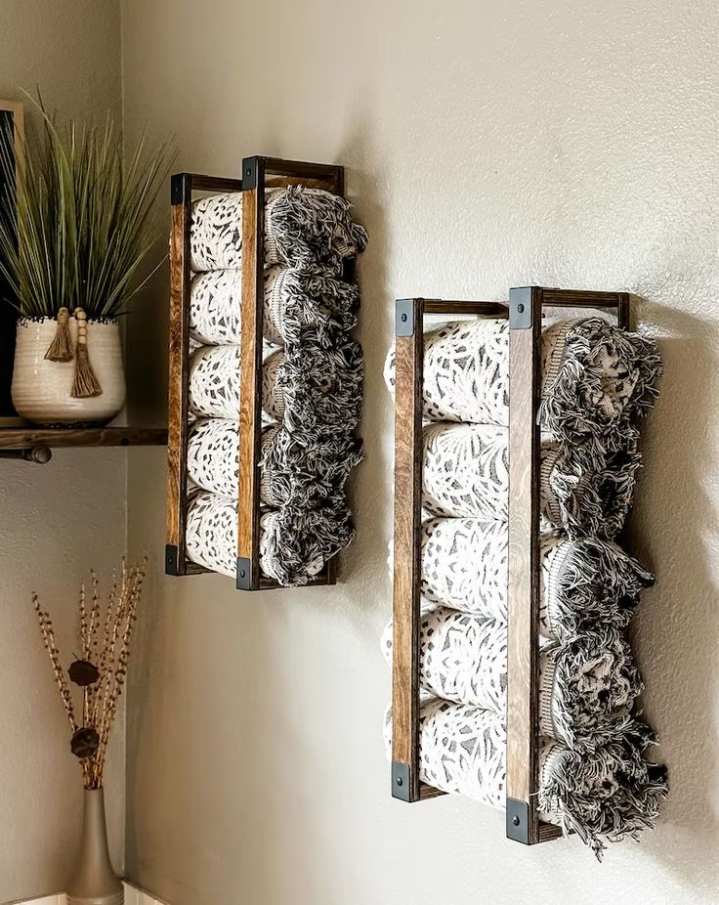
est. distance the wooden slat at 523,565 to the wooden bead garland at 83,363: 3.4ft
farther object (the white ceramic planter | the second wooden towel rack at 520,540): The white ceramic planter
closer one (the wooden slat at 523,565, the wooden bead garland): The wooden slat
estimated depth of the rolled gray fringed towel at 563,772: 6.3ft
the rolled gray fringed towel at 563,772–the second wooden towel rack at 520,540 distance: 0.8ft
